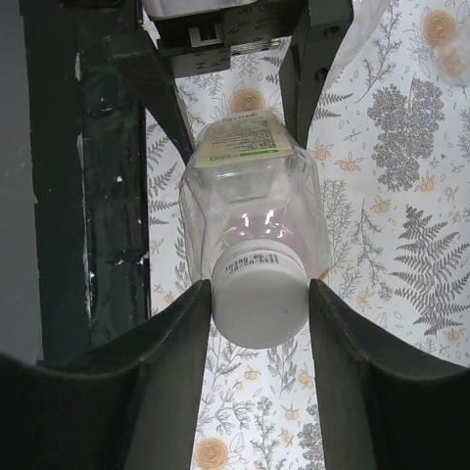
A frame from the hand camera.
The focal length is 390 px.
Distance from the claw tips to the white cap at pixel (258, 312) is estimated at 9 millimetres.
